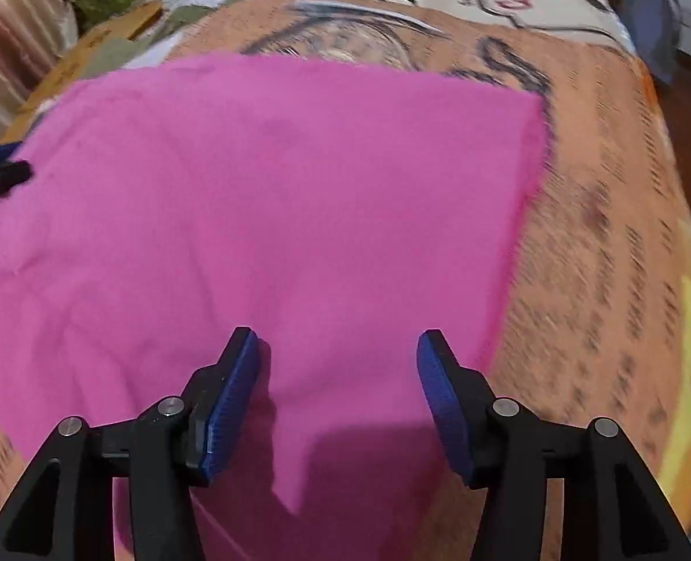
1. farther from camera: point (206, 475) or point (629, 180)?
point (629, 180)
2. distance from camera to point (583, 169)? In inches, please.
~6 inches
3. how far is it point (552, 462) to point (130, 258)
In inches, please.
~7 inches
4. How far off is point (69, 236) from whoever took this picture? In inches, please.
~5 inches
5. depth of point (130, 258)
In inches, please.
~5 inches
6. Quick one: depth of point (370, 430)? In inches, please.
~4 inches
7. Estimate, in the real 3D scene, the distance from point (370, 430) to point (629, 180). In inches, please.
~8 inches
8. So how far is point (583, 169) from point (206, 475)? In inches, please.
~9 inches
